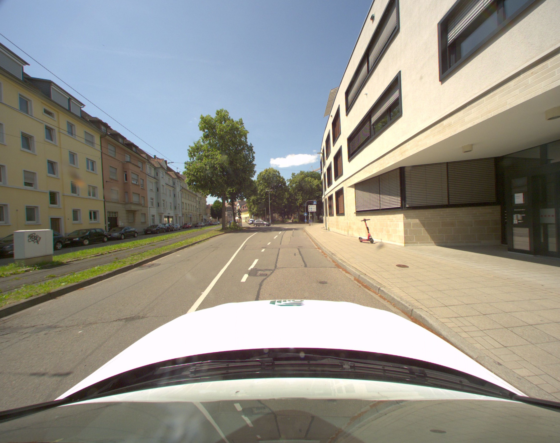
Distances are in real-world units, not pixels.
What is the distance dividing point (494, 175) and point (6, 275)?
1806cm

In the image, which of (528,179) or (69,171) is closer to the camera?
(528,179)

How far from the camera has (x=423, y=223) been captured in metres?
8.69

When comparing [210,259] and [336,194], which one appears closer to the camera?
[210,259]

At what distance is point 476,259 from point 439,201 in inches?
141

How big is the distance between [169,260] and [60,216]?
21.1 metres

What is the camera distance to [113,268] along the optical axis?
7024 mm

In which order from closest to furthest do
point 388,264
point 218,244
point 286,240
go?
point 388,264 → point 218,244 → point 286,240

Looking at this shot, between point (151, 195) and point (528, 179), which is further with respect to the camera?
point (151, 195)

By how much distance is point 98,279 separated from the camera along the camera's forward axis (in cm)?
612

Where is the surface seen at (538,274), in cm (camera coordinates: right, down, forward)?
(510, 107, 420)

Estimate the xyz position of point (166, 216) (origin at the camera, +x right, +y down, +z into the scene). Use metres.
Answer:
(-28.42, -0.92, 50.75)

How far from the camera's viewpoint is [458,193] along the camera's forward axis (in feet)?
27.4

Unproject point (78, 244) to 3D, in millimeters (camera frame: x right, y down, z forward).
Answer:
(-16955, 2009, 17299)

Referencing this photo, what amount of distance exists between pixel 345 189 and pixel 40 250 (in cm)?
1622

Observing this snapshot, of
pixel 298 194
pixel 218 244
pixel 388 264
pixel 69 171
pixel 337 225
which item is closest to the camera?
pixel 388 264

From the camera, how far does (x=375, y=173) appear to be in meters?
10.2

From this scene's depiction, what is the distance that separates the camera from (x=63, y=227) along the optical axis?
21129mm

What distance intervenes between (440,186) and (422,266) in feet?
16.0

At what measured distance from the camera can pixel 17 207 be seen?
1676 cm

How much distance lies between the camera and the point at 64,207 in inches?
834

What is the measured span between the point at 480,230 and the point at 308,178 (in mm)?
56326

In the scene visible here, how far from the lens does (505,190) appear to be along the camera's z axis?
6.56m
